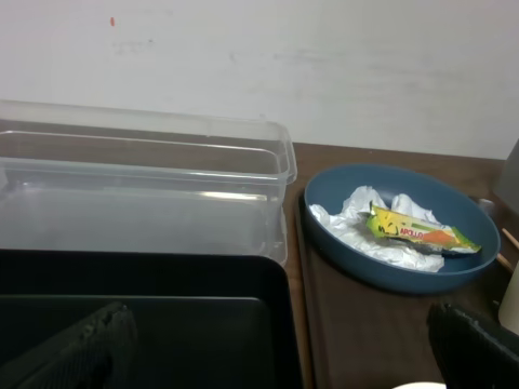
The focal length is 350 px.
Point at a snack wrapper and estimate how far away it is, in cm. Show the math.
Location: (390, 225)
Edge pixels: (368, 219), (480, 250)
Apparent size = √((480 - 368)² + (250 - 219)²) = 116 px
True size ≈ 12.4 cm
Depth = focal length × true size / apparent size = 350 × 12.4 / 116 = 37.4 cm
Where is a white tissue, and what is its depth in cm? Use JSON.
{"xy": [345, 225], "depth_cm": 39.7}
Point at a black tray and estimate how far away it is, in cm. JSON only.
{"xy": [208, 303], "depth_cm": 29.8}
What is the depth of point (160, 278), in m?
0.295
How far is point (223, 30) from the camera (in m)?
0.528
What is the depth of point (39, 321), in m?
0.265
